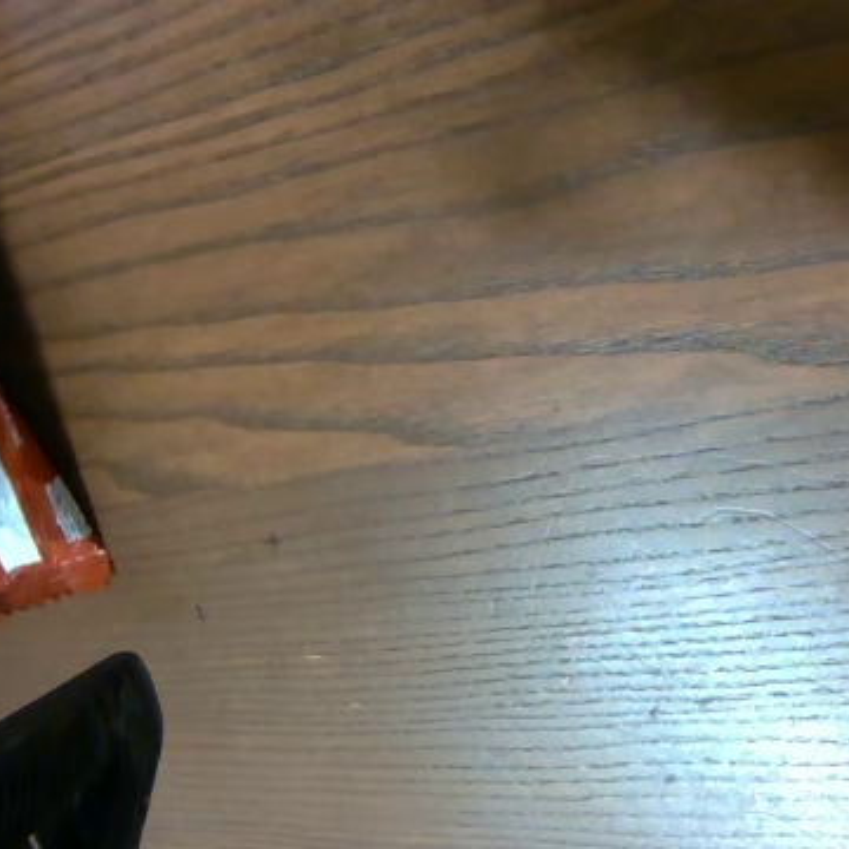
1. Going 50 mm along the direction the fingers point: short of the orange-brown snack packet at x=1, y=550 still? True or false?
True.
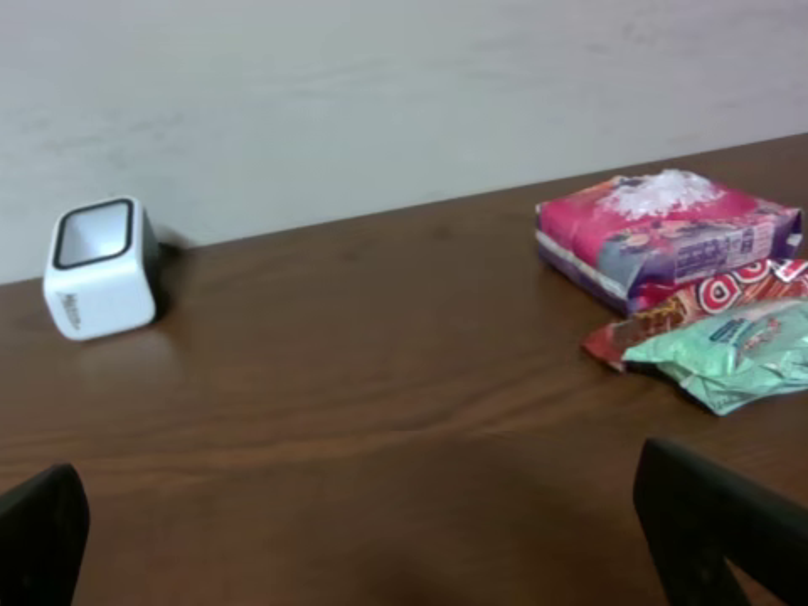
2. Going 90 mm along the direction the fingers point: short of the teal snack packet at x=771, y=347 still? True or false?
True.
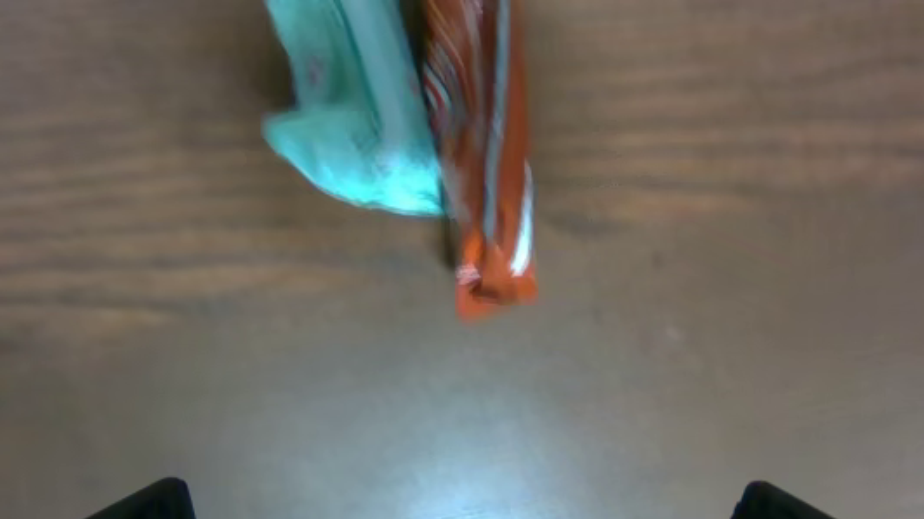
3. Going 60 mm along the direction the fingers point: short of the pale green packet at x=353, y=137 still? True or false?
True.
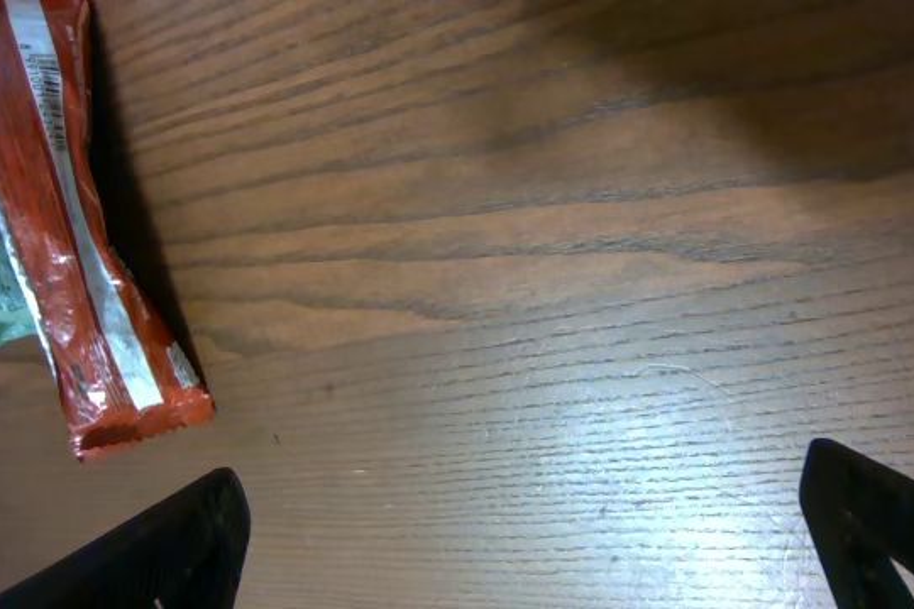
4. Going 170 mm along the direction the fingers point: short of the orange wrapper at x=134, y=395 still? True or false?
False.
